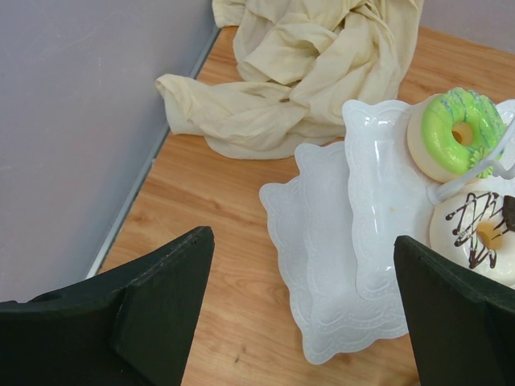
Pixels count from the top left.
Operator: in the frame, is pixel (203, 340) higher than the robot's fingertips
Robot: no
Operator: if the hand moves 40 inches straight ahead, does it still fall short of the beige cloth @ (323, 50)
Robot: no
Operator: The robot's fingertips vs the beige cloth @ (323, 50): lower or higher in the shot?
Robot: lower
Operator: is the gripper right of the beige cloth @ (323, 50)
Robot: no
